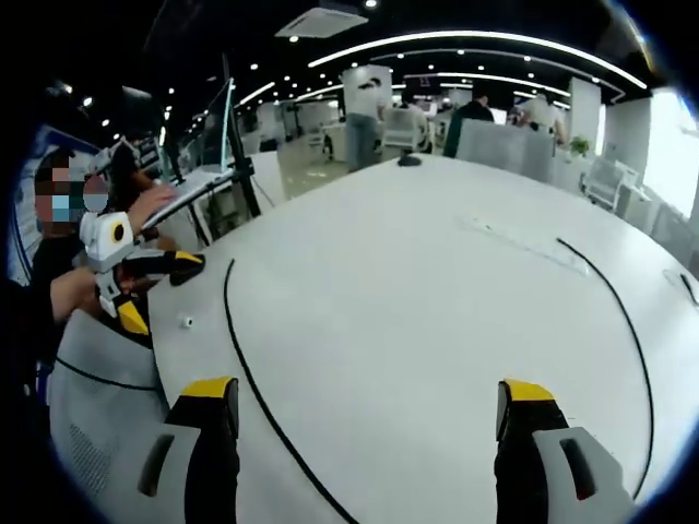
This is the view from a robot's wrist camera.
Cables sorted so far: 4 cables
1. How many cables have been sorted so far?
So far, 4 cables have been sorted.
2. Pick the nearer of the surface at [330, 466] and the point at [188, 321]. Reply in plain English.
In the comparison between the surface at [330, 466] and the point at [188, 321], the closer to the camera is the surface at [330, 466].
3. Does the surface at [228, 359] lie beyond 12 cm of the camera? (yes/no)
yes
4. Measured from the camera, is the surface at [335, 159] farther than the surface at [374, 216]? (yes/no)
yes
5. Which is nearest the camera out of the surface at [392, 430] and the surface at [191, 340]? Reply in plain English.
In the depth comparison of the surface at [392, 430] and the surface at [191, 340], the closer one is the surface at [392, 430].
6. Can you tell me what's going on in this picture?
A pair of yellow-tipped grippers reaches over a white table with black cables on it, in a busy open office with people in the background.
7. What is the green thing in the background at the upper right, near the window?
A leafy plant
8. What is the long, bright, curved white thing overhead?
It is a strip light on the ceiling.
